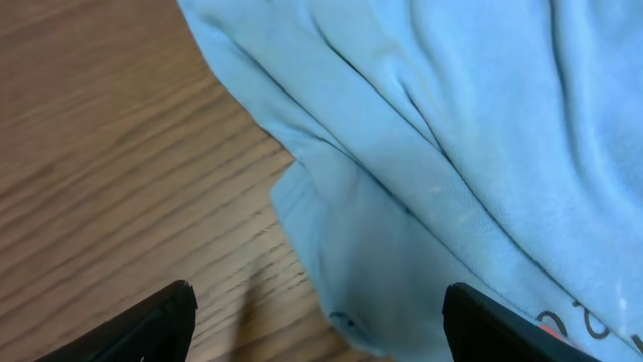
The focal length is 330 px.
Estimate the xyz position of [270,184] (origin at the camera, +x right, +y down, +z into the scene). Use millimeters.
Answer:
(-23, 2, 160)

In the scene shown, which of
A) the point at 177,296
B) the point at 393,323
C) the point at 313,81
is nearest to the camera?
the point at 177,296

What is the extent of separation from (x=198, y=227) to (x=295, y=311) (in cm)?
6.0

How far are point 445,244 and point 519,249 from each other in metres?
0.033

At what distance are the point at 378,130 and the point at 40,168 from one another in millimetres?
174

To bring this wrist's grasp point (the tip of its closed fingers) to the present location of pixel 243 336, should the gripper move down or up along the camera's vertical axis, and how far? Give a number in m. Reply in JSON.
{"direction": "down", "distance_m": 0.034}

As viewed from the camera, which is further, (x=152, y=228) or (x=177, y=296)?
(x=152, y=228)

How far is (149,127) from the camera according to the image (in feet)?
0.561

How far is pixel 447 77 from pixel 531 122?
0.044 meters

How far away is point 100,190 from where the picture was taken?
0.163 meters

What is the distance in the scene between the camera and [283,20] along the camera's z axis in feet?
0.566

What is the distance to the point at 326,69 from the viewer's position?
0.535 feet

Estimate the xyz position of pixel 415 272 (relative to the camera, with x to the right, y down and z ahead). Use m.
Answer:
(0.043, 0.041, 0.144)

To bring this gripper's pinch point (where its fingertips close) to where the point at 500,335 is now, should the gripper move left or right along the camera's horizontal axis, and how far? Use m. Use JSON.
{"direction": "right", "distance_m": 0.038}

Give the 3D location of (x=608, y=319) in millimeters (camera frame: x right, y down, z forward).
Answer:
(119, 57, 132)

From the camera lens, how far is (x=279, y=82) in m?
0.167

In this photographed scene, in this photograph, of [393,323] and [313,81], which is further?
[313,81]

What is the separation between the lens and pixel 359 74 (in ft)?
0.537

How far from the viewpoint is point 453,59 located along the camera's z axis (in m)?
0.160

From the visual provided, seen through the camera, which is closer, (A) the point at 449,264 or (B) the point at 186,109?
(A) the point at 449,264

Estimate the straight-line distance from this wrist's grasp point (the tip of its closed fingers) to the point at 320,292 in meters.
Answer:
0.054

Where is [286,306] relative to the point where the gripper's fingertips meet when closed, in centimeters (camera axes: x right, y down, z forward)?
(-1.4, 2.2, 5.1)

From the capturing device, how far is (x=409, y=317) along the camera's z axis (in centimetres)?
14.1

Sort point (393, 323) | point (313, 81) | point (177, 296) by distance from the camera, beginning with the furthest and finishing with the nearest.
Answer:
point (313, 81), point (393, 323), point (177, 296)

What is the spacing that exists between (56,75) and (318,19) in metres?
0.150

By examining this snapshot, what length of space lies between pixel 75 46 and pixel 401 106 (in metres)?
0.187

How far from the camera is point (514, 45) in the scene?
0.163 metres
